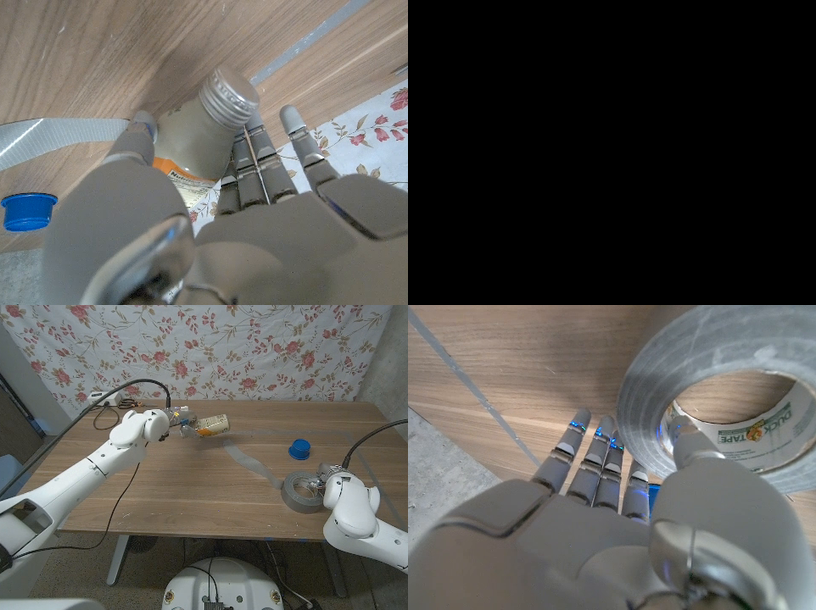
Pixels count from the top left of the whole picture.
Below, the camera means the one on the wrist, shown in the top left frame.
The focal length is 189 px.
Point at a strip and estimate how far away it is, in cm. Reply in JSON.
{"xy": [24, 145], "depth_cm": 22.5}
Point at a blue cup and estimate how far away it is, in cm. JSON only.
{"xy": [28, 210], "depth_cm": 34.4}
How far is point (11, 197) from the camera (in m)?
0.341
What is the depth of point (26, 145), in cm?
22.8
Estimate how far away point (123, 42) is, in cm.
17.4
